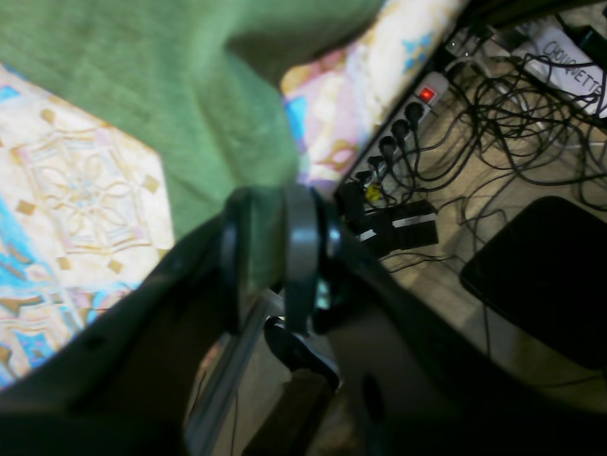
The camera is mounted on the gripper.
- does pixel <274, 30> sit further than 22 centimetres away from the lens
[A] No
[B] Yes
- [A] No
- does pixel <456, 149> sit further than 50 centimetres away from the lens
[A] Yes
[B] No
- [A] Yes
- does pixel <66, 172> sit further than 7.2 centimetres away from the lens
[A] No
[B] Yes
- [B] Yes
